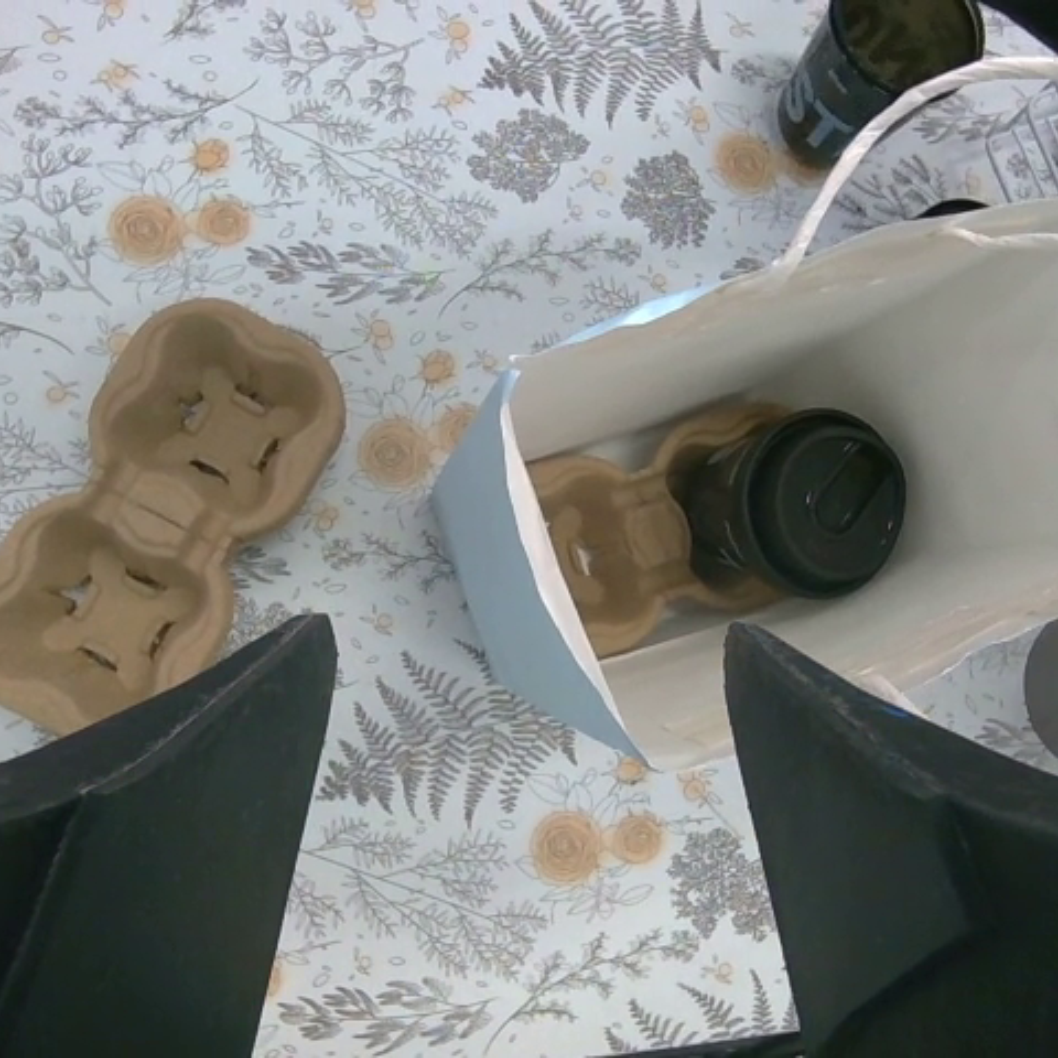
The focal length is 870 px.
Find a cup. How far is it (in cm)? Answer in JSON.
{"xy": [794, 508], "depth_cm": 38.3}
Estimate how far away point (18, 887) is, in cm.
6.1
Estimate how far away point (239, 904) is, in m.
0.106
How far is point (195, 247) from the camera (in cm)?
47.6
